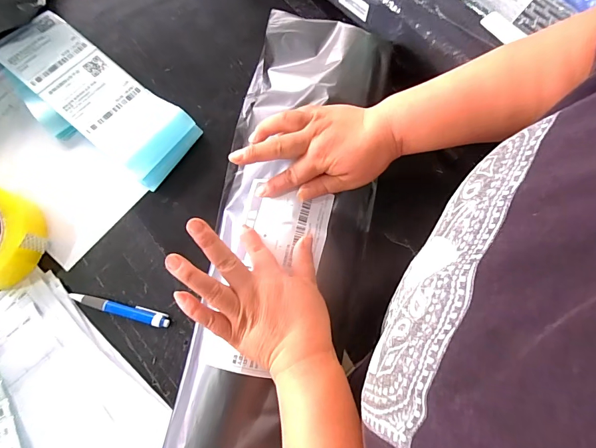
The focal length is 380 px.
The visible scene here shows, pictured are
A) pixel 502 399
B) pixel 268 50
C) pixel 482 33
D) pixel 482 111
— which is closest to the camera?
pixel 502 399

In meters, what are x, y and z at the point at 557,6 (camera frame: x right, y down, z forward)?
(0.317, -0.266, 0.460)

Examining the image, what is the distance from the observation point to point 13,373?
0.439 m

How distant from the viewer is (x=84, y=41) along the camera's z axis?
20.59 inches

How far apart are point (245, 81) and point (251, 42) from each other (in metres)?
0.062

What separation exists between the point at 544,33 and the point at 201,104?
0.400 m

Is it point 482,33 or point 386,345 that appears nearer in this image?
point 386,345

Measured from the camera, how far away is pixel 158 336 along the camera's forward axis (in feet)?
1.492

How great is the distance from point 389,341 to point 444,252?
0.219 ft

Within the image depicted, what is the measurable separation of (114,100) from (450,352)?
0.510 metres

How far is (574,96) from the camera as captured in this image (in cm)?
24.5

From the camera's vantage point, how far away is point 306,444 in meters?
0.292

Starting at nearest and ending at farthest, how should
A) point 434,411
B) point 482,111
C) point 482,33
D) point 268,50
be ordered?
point 434,411 < point 482,111 < point 482,33 < point 268,50

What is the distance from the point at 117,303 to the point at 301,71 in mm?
360

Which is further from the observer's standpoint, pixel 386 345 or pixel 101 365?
pixel 101 365

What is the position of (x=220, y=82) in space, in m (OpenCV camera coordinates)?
(-0.108, -0.198, 0.531)

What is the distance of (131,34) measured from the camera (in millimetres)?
555

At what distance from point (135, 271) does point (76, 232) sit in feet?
0.311

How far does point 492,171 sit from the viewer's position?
245 mm

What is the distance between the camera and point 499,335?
0.594ft

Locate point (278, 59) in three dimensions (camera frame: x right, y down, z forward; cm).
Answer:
(-2.5, -20.7, 47.4)

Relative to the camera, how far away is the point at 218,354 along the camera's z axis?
37.8cm

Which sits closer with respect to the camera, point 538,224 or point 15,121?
point 538,224
